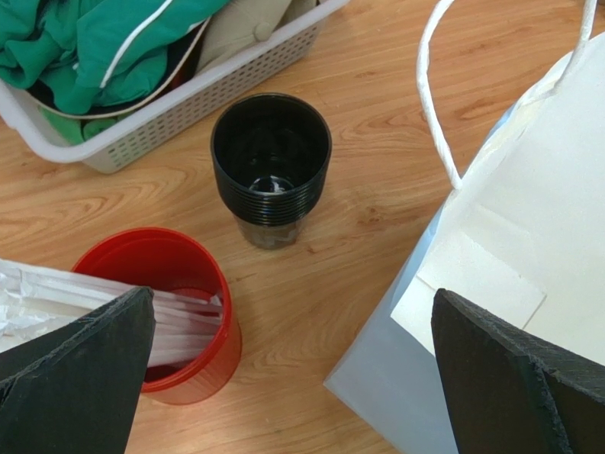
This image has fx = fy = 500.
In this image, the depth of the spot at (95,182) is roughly 506 mm.
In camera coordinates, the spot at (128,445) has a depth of 414 mm.
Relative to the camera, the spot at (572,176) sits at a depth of 355 mm.
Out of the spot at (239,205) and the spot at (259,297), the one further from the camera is the spot at (259,297).
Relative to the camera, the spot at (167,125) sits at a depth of 477 mm.
